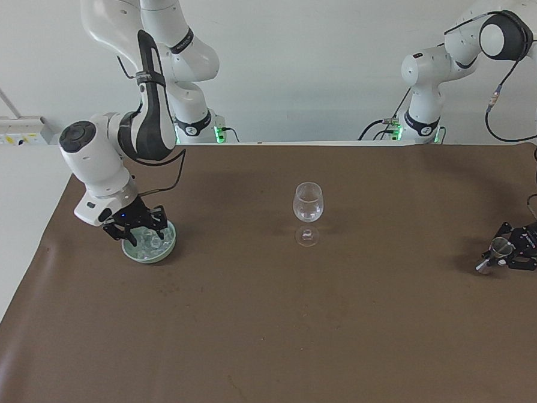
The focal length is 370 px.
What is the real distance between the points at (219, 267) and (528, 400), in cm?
78.2
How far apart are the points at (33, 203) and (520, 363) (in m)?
1.369
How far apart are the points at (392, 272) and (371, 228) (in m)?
0.147
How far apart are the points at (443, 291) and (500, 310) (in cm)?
14.0
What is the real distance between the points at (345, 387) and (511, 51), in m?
0.820
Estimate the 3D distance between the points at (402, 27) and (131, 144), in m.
1.291
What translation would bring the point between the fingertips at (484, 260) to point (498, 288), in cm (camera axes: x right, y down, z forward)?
5.0, 7.5, 2.7
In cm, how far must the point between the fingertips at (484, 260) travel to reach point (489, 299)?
10.0
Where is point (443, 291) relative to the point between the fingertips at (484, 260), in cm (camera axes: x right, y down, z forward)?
-9.5, 8.1, 2.2
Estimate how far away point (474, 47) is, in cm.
97.3
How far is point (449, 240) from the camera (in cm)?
103.4
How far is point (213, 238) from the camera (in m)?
1.027
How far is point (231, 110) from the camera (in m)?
1.866
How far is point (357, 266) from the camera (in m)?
0.985
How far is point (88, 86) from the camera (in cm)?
172.9
